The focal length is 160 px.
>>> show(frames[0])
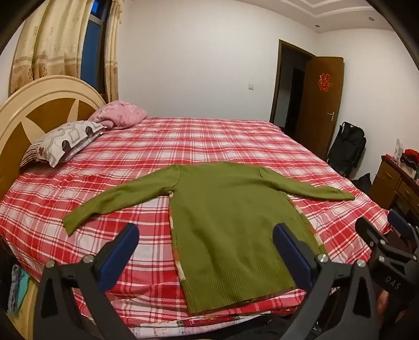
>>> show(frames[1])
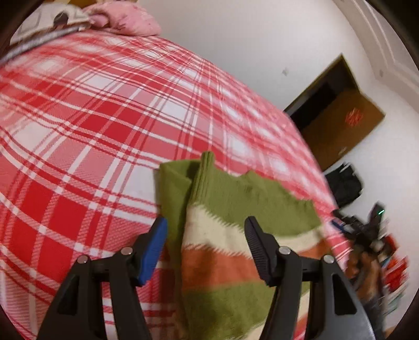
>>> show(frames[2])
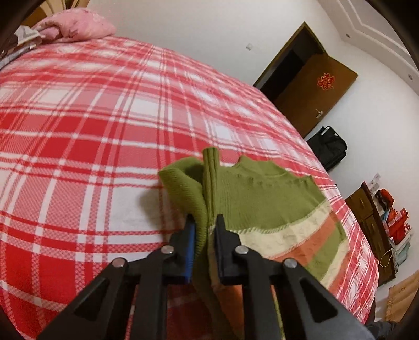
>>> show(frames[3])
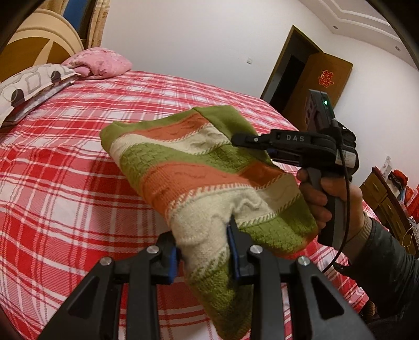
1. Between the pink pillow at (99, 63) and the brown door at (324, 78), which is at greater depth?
brown door
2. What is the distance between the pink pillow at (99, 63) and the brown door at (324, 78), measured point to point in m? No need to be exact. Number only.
2.98
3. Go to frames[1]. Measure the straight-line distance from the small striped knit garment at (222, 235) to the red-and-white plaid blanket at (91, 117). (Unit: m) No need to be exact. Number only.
0.21
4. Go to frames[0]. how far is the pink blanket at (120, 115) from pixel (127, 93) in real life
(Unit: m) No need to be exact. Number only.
1.14
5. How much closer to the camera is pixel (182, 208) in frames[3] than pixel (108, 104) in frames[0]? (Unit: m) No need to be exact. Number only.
1.10
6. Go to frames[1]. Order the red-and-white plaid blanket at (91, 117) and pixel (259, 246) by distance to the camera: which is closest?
pixel (259, 246)
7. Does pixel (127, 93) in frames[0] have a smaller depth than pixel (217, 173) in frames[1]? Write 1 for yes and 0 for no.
0
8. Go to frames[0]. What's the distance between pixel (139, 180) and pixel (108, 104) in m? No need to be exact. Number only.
1.20
